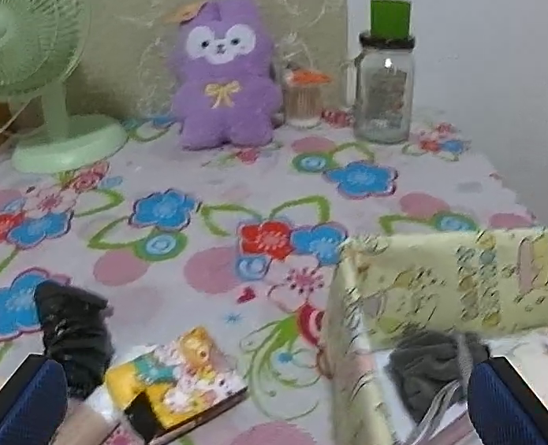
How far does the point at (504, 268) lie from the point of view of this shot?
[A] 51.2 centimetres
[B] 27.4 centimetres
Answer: B
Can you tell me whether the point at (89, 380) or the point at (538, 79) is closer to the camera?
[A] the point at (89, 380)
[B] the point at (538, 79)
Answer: A
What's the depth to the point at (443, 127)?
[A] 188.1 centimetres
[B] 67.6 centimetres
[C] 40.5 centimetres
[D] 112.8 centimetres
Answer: B
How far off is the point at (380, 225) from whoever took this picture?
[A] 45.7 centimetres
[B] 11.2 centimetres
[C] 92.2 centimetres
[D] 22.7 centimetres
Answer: A
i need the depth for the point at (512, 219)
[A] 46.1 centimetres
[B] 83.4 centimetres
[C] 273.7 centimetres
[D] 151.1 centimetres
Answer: A
